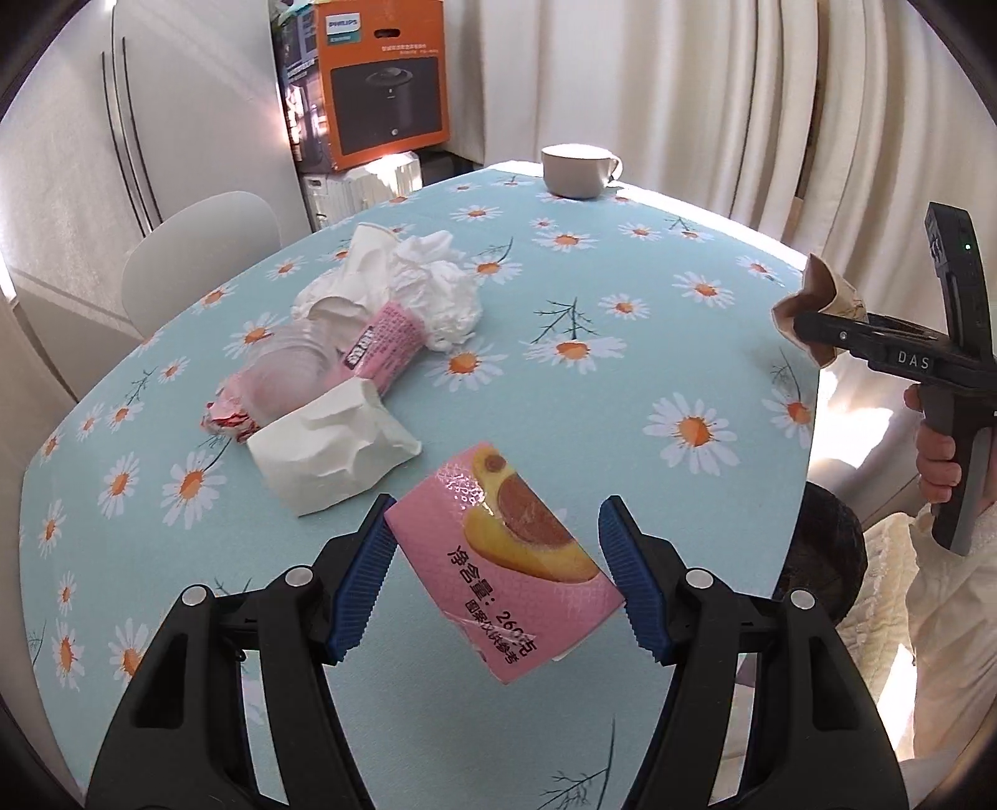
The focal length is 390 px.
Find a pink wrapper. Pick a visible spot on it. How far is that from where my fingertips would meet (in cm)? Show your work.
Where the fingertips would meet: at (497, 505), depth ≈ 13.1 cm
Pink wrapper: at (382, 338), depth ≈ 21.7 cm
Ahead = object depth − fingertip depth = 21.7 − 13.1 = 8.6 cm
Right of the fingertips ≈ -6.8 cm
Down from the fingertips ≈ -7.4 cm
Distance = √(ahead² + right² + down²) = √(8.6² + (-6.8)² + (-7.4)²) = 13.2 cm
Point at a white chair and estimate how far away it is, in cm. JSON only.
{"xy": [200, 250], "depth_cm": 57.5}
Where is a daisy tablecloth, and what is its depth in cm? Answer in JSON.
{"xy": [561, 424], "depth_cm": 21.8}
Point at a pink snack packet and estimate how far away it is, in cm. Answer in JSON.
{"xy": [506, 561], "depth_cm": 9.1}
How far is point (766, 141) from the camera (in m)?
0.511
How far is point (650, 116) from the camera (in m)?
0.650
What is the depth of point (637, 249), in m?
0.372
